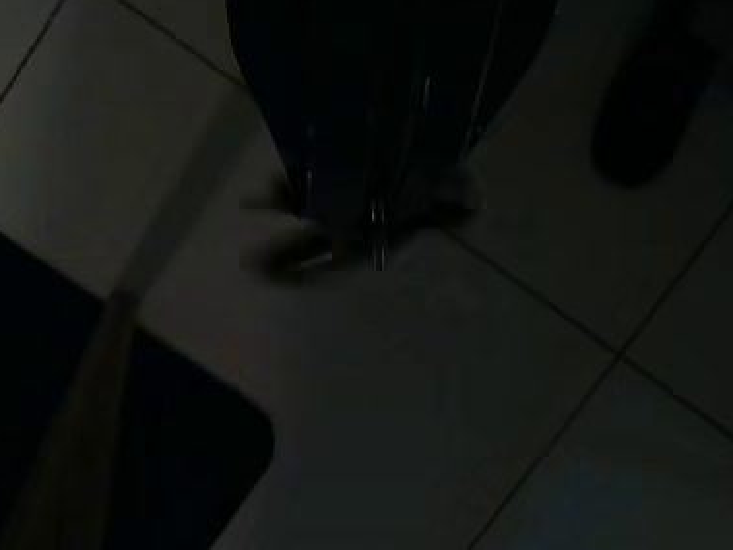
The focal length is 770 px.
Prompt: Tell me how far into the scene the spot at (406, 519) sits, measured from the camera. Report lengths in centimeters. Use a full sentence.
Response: The distance between the lens and the spot at (406, 519) is 71.6 cm.

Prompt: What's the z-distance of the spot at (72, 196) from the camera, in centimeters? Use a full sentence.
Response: Seen from the camera, the spot at (72, 196) lies at a depth of 65.3 cm.

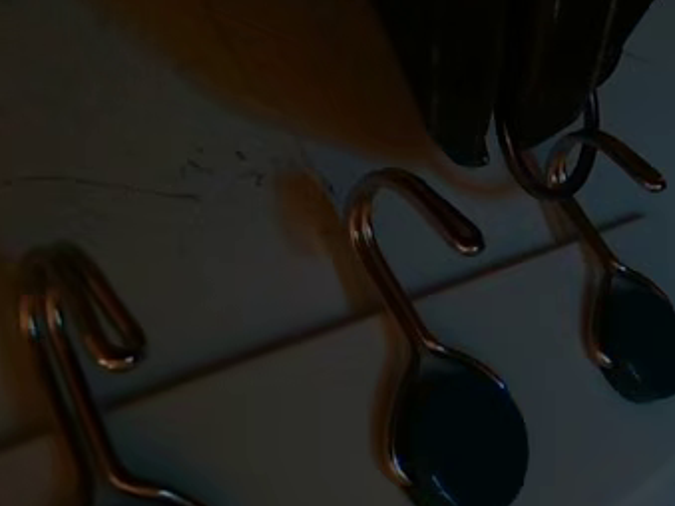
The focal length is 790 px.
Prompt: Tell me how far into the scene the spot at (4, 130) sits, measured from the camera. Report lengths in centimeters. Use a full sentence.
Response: The distance between the lens and the spot at (4, 130) is 8.8 cm.

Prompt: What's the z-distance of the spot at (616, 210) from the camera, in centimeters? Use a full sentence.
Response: Seen from the camera, the spot at (616, 210) lies at a depth of 11.8 cm.

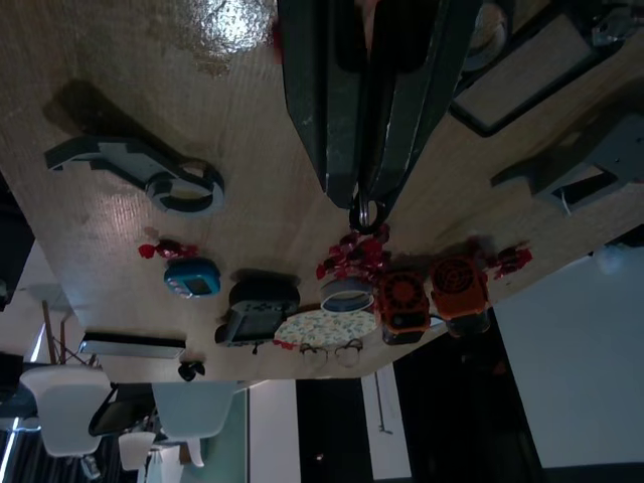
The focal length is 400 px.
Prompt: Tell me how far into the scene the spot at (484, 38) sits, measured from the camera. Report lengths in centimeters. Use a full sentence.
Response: The distance between the lens and the spot at (484, 38) is 24.5 cm.

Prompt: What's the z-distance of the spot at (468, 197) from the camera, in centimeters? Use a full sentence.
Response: Seen from the camera, the spot at (468, 197) lies at a depth of 39.3 cm.

